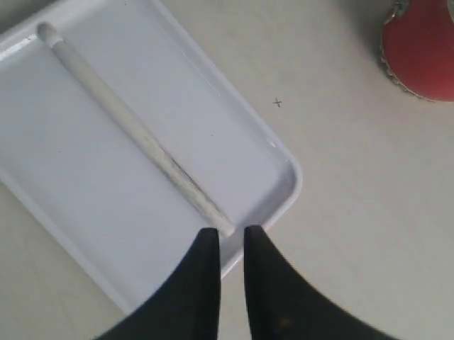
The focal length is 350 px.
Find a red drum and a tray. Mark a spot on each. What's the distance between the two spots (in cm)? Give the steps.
Red drum: at (418, 30), depth ≈ 31.4 cm
Tray: at (95, 191), depth ≈ 28.8 cm
Difference across the image ≈ 31.3 cm
Depth difference = 31.4 - 28.8 = 2.6 cm
Distance = √(difference across the image² + depth difference²) = √(31.3² + 2.6²) = 31.4 cm
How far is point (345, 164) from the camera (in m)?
0.348
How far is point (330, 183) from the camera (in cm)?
34.1
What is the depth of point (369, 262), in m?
0.337
